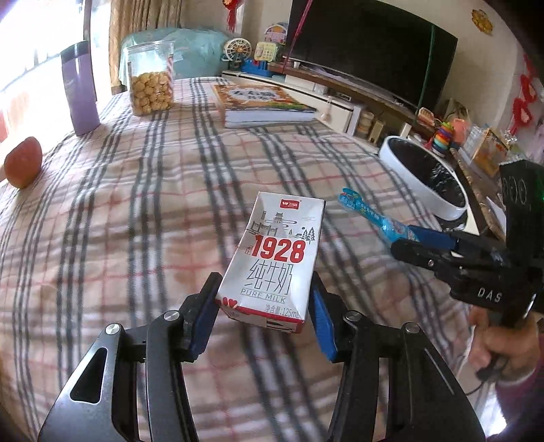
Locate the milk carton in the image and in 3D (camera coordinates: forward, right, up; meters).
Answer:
(277, 260), at (0.111, 0.009, -0.020)

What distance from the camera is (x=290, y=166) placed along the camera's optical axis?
0.774 feet

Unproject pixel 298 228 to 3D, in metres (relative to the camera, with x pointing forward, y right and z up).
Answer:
(0.123, 0.022, -0.003)

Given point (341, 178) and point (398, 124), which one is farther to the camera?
point (398, 124)

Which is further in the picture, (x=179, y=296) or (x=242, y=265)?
(x=179, y=296)

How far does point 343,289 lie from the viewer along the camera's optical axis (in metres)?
0.15

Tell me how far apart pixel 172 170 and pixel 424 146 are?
4.727ft

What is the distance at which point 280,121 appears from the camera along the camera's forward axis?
0.32 meters

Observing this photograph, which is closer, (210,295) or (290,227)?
(210,295)

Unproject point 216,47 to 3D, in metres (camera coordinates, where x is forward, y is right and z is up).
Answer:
(1.302, -0.386, 1.512)

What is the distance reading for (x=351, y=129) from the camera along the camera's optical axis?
124.0 cm

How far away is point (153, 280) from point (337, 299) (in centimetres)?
12.7

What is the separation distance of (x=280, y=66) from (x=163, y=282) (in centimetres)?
163.8

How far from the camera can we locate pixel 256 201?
143 mm

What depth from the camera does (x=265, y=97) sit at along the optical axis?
352 millimetres

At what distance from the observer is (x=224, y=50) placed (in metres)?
1.32

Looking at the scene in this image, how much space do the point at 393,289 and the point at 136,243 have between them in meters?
0.22

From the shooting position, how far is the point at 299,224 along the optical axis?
125 mm

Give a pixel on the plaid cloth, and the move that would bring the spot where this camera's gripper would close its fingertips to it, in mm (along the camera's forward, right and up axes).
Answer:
(143, 211), offset (38, -106, 46)
